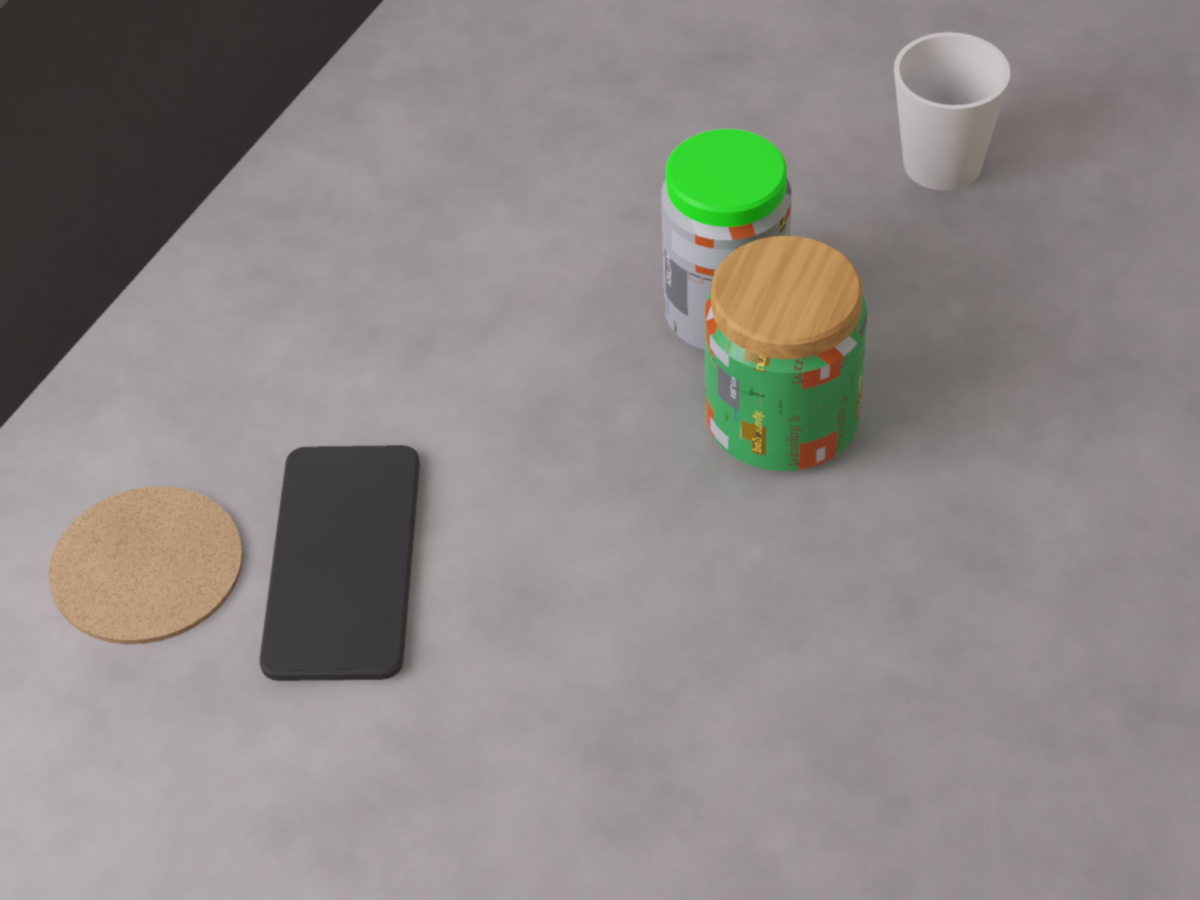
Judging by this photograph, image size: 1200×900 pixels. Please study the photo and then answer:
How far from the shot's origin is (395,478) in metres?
1.270

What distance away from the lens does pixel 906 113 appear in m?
1.372

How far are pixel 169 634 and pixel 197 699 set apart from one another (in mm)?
44

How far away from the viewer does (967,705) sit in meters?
1.170

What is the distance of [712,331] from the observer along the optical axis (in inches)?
48.15

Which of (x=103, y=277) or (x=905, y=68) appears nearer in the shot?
(x=905, y=68)

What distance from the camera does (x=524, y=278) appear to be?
137.6 centimetres

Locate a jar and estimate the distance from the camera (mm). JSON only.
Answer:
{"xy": [716, 215], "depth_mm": 1245}

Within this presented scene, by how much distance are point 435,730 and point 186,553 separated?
0.180m

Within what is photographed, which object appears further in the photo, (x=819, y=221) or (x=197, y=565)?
(x=819, y=221)

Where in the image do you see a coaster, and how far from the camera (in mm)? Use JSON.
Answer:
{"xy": [145, 565], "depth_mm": 1243}

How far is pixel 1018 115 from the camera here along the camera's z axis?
1.451m

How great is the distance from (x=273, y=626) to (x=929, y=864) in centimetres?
36.0

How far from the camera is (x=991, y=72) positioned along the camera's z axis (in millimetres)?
1386

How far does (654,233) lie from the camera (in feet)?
4.580

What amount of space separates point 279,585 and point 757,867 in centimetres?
29.9

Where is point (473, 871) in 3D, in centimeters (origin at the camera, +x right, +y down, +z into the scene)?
(-6.1, 20.4, 112.0)

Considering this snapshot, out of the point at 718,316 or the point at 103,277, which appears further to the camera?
the point at 103,277

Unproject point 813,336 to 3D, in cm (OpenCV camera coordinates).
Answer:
(11.0, -5.9, 119.3)
